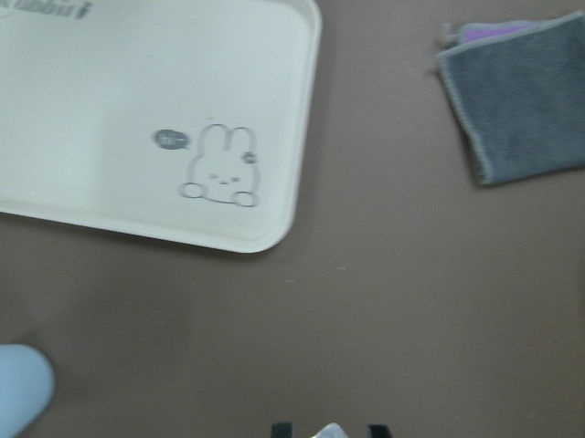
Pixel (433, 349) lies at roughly 31.9 cm from the camera.
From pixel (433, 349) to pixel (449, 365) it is 1.6 cm.
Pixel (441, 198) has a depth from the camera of 33.3 cm.
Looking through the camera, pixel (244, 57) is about 34.4 cm away.
